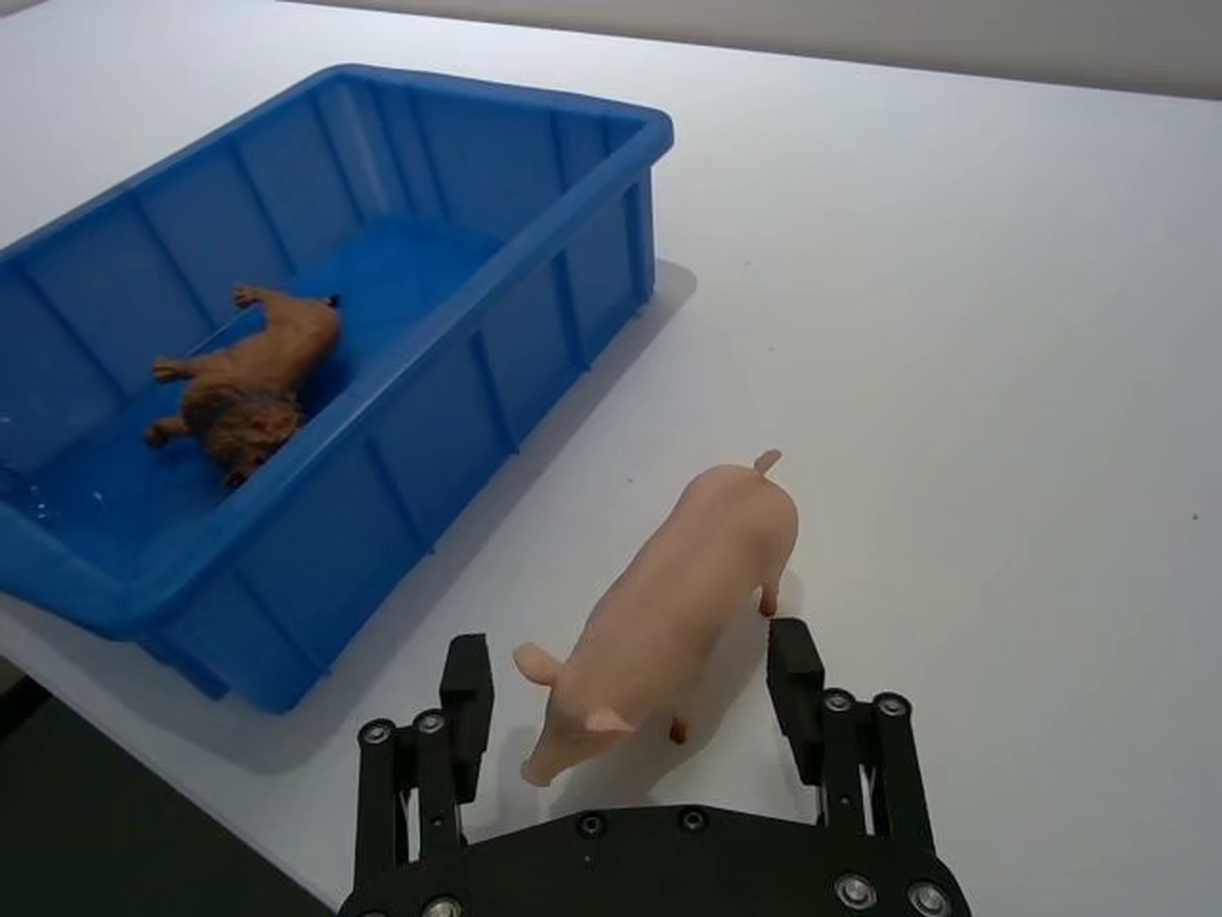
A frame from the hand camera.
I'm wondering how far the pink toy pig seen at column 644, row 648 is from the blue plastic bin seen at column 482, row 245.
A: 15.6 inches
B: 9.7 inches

B

